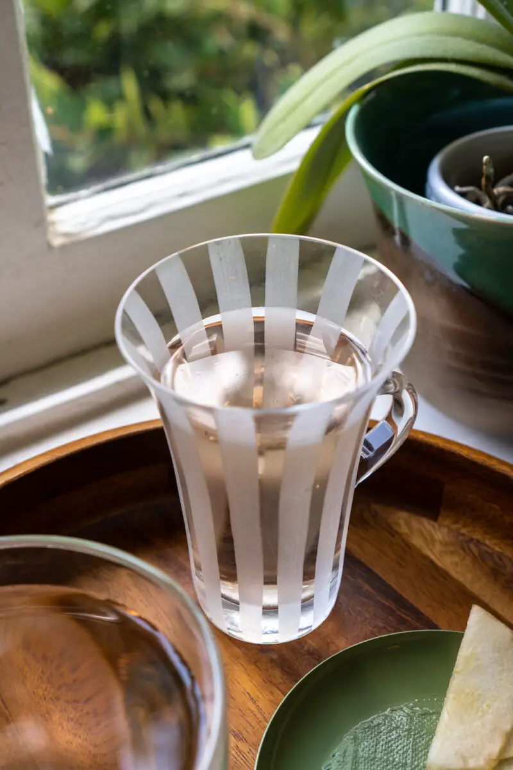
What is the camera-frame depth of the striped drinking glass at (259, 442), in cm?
36.9
